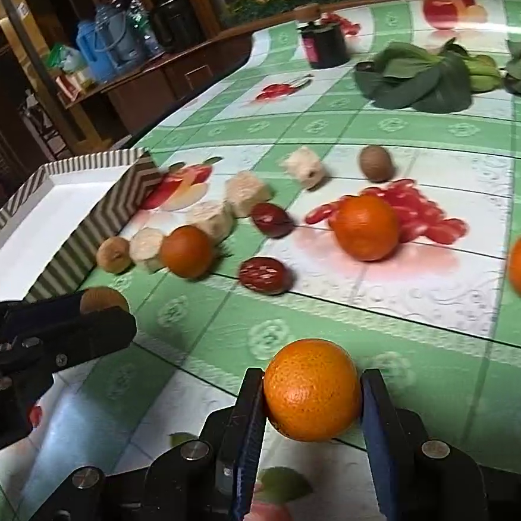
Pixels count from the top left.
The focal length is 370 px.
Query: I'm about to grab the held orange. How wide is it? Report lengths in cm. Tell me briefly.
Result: Close to 3.0 centimetres.
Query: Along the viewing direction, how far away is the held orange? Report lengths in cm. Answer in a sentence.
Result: That's 10.4 centimetres.
